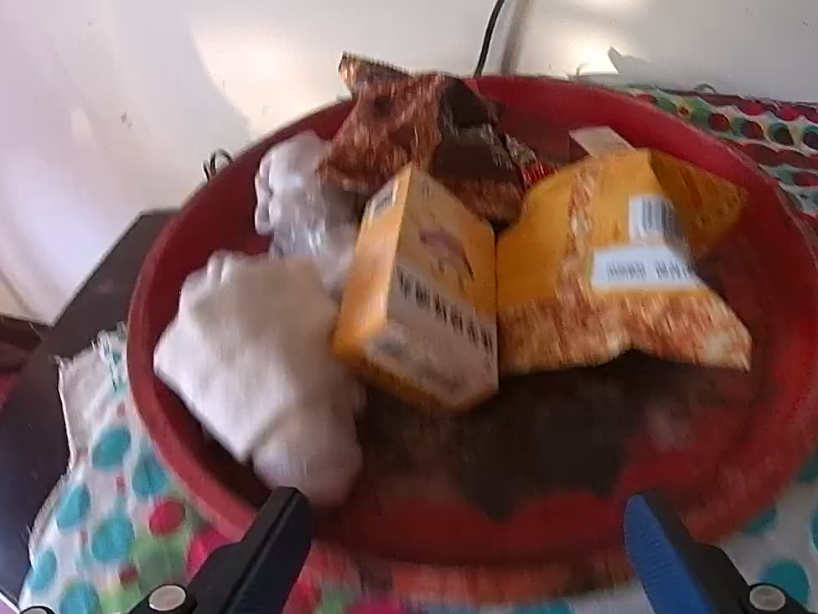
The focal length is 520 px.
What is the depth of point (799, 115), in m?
0.322
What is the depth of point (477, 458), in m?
0.184
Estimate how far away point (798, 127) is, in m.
0.325
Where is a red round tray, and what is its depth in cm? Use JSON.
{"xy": [500, 500], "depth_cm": 17.3}
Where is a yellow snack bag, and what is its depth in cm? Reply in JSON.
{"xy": [598, 277], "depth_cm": 17.0}
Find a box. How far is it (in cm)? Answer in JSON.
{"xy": [416, 326], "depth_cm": 15.7}
